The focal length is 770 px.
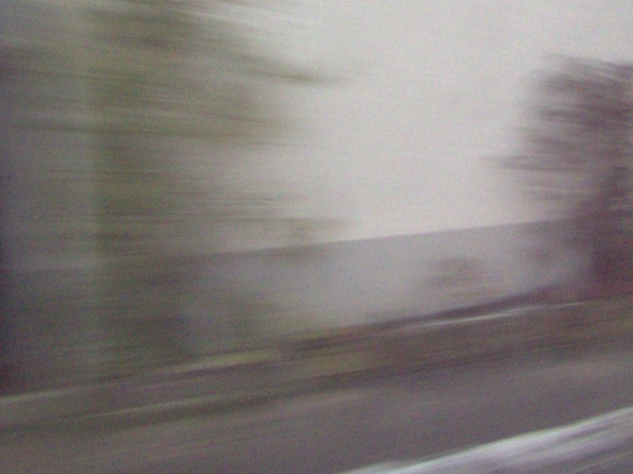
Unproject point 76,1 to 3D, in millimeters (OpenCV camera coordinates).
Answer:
(-1443, -1404, 5036)

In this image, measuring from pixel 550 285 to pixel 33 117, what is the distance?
4768 millimetres

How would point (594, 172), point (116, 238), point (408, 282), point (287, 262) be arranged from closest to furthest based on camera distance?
1. point (116, 238)
2. point (287, 262)
3. point (408, 282)
4. point (594, 172)

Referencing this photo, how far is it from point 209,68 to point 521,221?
11.3 feet

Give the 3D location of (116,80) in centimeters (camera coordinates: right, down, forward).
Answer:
(-115, -90, 482)

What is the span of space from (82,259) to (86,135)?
74 cm

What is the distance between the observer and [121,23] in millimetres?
4832

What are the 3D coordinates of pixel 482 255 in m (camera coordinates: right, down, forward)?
(1.57, 0.17, 7.13)

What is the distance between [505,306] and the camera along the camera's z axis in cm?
670

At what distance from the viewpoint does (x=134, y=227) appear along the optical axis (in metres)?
4.98

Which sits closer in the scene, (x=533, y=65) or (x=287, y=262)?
(x=287, y=262)

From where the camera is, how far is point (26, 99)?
511 cm

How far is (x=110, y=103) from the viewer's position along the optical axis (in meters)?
4.94

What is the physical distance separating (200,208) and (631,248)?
4679 mm

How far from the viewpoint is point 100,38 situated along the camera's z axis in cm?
504

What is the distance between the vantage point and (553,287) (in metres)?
7.53

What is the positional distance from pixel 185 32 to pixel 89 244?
1.47 m

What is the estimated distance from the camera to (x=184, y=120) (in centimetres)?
509

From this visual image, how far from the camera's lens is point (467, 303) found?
6914mm

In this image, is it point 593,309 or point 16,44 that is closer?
point 16,44

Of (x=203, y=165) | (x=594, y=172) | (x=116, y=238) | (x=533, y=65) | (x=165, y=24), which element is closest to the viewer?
(x=165, y=24)

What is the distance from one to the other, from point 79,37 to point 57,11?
182mm

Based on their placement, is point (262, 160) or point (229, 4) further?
point (262, 160)
